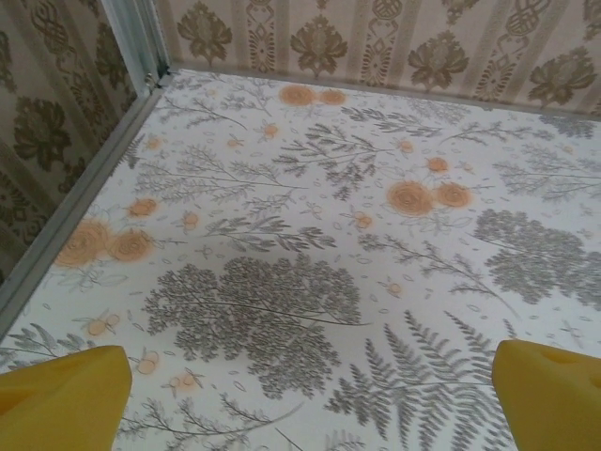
Less than 870 millimeters between the lens and the surface at (x=413, y=176)?
Answer: yes
distance camera the surface at (x=402, y=234)
Answer: 310 millimeters
Work out whether the surface at (x=194, y=132) or the surface at (x=530, y=349) is the more distant one.
Answer: the surface at (x=194, y=132)
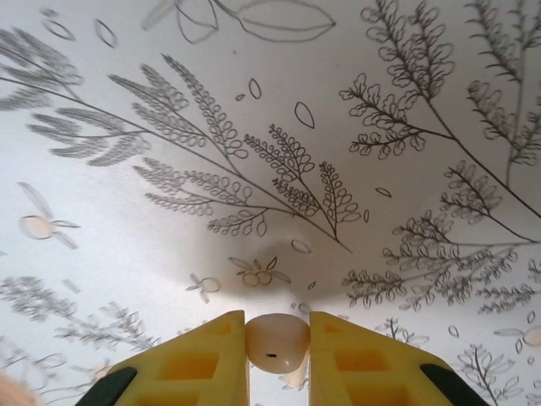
Less than 40 millimeters between the lens and the surface at (x=508, y=74)?
Answer: no
distance camera the surface at (x=425, y=55)
Answer: 73 millimeters
Work out whether the surface at (x=204, y=216) or the surface at (x=521, y=373) is the more distant one.
Answer: the surface at (x=521, y=373)
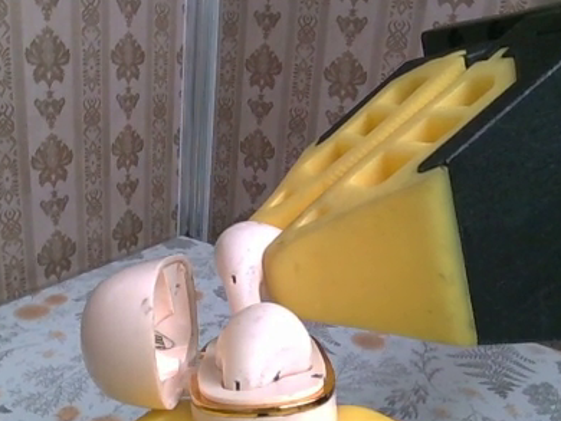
Less than 200 millimeters between the lens and the surface at (x=520, y=114)?
Answer: yes
distance camera the surface at (x=436, y=165)
Answer: 95 millimeters
Work out whether the surface at (x=531, y=104) or the surface at (x=121, y=20) is the more distant one.
Answer: the surface at (x=121, y=20)
